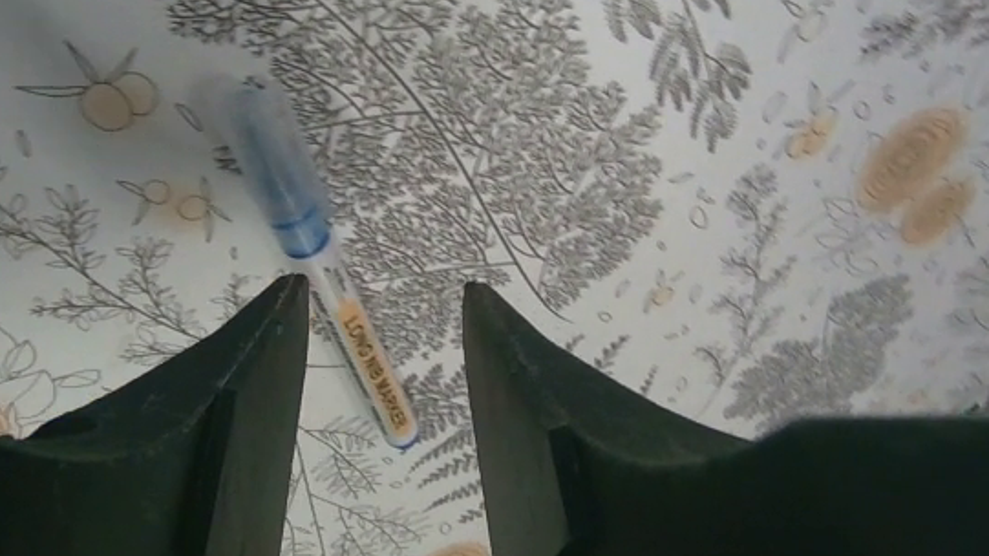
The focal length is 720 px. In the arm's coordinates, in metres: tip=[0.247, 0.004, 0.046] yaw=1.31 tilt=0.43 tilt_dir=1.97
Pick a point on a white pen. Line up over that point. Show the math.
White pen: at (255, 121)
Going straight down, the gripper lands at: (338, 209)
Gap right in the image ≈ -0.018 m
Gap up in the image ≈ 0.030 m
Image right, in the arm's axes = (cos(yaw), sin(yaw)) = (cos(1.31), sin(1.31)) = (0.258, 0.966)
Image up, in the arm's axes = (-sin(yaw), cos(yaw)) = (-0.966, 0.258)
Move = gap right * image right + gap up * image up = -0.018 * (0.258, 0.966) + 0.030 * (-0.966, 0.258) = (-0.034, -0.010) m
Goal = tip + move = (0.247, 0.004) + (-0.034, -0.010) = (0.213, -0.006) m
Length of the move = sqrt((-0.034)^2 + (-0.010)^2) = 0.035 m
Lined up before the move (within 0.02 m)? 0.035 >= 0.02, so no
